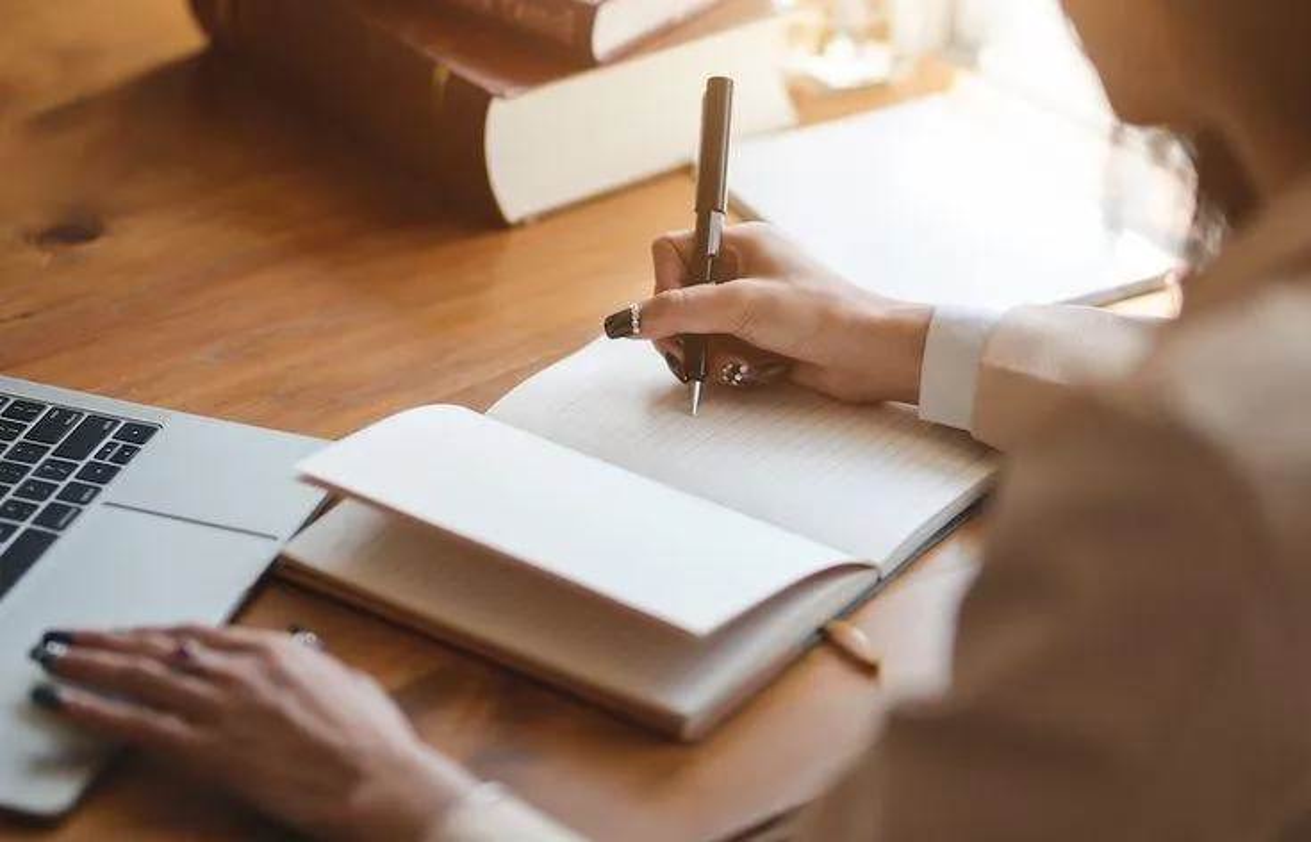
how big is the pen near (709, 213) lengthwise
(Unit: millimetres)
140
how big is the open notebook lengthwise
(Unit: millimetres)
260
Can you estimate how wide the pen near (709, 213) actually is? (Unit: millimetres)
12
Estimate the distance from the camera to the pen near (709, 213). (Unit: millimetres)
1151
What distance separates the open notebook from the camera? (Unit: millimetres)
1009
